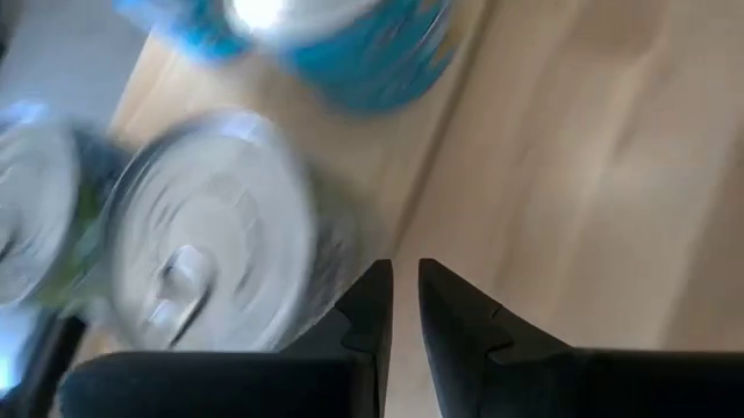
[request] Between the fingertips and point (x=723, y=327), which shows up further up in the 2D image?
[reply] the fingertips
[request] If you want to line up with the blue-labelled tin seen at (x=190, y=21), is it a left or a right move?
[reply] left
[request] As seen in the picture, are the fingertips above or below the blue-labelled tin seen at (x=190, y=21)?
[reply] below
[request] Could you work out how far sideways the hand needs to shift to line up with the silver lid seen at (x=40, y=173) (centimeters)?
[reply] 14.3 cm to the left
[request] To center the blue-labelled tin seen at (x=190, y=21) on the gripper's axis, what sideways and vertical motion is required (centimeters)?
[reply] 9.8 cm to the left, 8.0 cm up
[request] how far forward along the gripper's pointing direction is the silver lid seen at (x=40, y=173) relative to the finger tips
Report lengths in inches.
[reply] 1.8 in
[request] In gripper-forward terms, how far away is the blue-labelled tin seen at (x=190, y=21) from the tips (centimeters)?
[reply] 10.1 cm
